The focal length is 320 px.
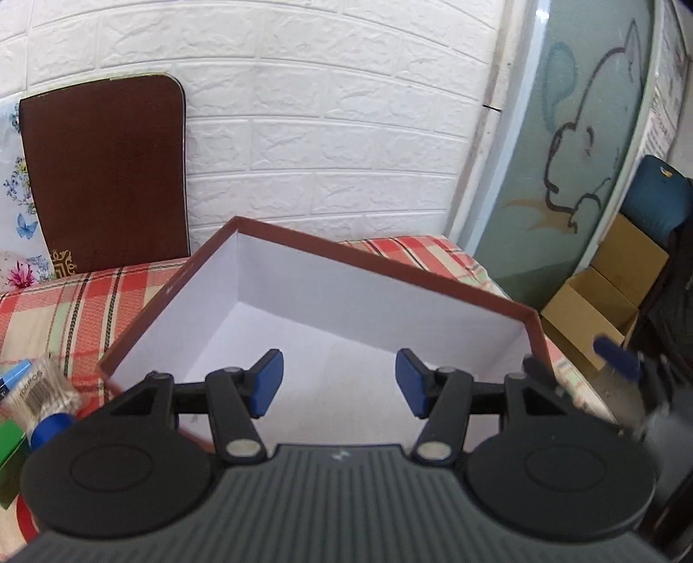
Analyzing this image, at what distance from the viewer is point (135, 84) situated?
9.84 inches

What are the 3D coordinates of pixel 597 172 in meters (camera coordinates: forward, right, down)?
(0.771, 0.866, -0.357)

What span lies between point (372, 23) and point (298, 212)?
301 mm

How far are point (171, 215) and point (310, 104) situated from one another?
0.743 feet

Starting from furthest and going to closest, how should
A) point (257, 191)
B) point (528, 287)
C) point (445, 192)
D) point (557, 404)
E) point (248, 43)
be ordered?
point (528, 287) → point (445, 192) → point (257, 191) → point (248, 43) → point (557, 404)

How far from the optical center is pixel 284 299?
0.313 meters

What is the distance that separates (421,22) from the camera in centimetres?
34.8

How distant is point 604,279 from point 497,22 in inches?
45.37

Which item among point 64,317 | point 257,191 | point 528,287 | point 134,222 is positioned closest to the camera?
point 64,317

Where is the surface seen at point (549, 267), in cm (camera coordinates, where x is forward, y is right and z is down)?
(97.3, 75.6, -4.3)

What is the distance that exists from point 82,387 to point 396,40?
0.558 m

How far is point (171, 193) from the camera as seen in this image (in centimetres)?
34.4

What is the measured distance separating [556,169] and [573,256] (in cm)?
58.3

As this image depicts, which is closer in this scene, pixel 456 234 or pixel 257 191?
pixel 257 191

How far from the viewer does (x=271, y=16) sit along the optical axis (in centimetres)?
28.0

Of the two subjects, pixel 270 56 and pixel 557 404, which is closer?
pixel 557 404

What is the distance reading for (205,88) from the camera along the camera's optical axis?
1.008 feet

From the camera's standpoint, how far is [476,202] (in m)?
0.592

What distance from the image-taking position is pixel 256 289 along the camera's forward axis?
0.314 metres

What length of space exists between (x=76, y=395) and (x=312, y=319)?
24.2 centimetres

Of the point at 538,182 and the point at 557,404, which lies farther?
the point at 538,182

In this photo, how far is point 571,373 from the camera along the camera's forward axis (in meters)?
0.320

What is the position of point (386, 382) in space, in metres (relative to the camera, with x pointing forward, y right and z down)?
(0.287, 0.046, 0.096)
